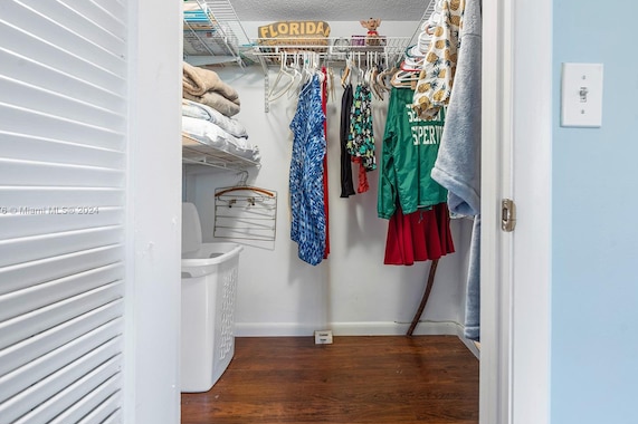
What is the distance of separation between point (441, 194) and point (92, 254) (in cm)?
153

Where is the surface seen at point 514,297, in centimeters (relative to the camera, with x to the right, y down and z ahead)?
(34, 15, 56)

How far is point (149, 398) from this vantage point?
56cm

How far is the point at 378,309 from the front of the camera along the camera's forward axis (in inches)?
81.0

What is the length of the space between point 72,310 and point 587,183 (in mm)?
840

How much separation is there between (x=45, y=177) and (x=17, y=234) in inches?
3.1

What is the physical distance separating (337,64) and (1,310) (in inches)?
79.8

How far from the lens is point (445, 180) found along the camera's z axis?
0.74 m

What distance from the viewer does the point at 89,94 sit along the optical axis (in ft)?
1.51

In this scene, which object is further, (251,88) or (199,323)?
(251,88)

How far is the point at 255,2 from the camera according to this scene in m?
1.78

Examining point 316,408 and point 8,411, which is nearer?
point 8,411

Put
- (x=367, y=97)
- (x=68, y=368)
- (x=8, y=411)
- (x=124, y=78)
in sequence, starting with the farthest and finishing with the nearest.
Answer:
(x=367, y=97)
(x=124, y=78)
(x=68, y=368)
(x=8, y=411)

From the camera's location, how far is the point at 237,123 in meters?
1.61

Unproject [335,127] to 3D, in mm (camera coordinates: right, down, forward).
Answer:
(104, -534, 2007)

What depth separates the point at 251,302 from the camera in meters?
2.04

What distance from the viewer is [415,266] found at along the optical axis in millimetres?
2073

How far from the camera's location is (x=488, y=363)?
0.62 m

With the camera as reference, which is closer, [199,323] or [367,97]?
[199,323]

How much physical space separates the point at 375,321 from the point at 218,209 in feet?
4.12

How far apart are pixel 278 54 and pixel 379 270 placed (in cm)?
145

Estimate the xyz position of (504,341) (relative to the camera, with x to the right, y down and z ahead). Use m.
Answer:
(0.33, 0.23, 0.57)

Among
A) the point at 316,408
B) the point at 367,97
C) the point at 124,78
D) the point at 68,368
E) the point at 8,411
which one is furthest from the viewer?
the point at 367,97
